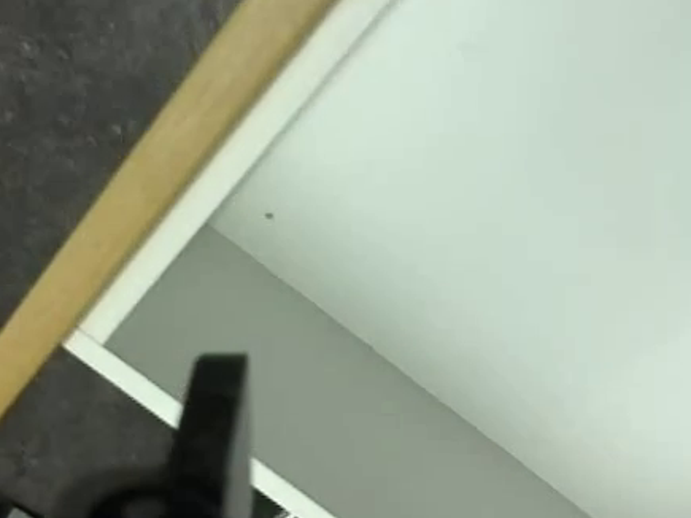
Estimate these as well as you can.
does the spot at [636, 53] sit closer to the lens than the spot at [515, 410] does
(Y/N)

Y.

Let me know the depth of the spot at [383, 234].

About 46.4 centimeters.

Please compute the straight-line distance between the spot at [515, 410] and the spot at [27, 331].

About 21.6 centimeters.

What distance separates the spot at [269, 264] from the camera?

About 48.1 centimeters.

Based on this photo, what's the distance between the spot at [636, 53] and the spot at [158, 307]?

About 19.1 centimeters.

